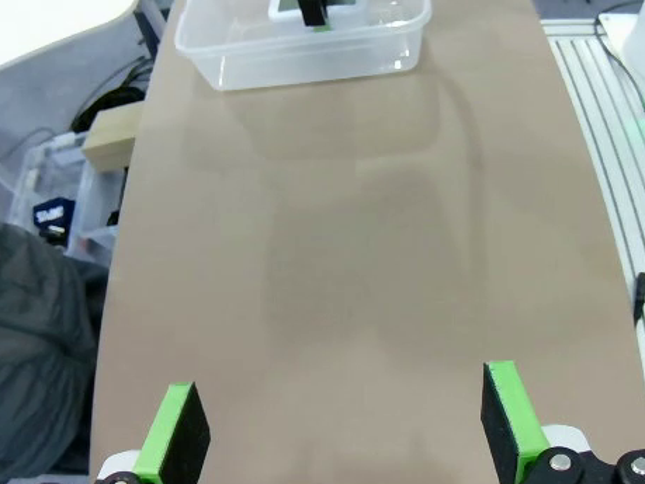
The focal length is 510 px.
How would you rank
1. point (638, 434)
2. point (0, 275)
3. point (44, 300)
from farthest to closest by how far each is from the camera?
point (44, 300) > point (0, 275) > point (638, 434)

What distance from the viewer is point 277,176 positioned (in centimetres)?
61.6

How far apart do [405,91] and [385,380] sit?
368 millimetres

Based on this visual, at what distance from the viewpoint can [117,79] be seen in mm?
2186

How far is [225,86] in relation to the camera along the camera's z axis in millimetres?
679

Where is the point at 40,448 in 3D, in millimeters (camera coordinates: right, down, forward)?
(-374, 271, 565)

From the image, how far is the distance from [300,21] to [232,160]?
226 mm

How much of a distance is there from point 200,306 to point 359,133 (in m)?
0.28

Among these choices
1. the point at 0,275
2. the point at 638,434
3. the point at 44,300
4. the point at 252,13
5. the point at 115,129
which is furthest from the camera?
the point at 115,129

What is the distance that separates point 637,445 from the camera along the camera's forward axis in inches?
15.99

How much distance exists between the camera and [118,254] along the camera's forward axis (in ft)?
2.00

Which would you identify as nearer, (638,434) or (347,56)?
(638,434)

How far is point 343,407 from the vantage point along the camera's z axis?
48.4 centimetres

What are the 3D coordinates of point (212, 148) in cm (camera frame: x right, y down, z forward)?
(-14.4, -12.3, 65.5)

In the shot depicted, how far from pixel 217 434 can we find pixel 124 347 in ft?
0.51

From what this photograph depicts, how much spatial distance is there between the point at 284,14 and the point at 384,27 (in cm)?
17.6

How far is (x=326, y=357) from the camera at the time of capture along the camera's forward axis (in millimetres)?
510

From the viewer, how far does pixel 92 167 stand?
5.719ft

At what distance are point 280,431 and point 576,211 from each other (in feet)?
1.31

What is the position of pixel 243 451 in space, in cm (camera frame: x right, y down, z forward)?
(-8.0, 21.0, 48.1)

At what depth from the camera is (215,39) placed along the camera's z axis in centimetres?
71.0

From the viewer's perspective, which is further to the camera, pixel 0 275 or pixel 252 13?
pixel 252 13

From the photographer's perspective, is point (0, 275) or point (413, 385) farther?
point (0, 275)
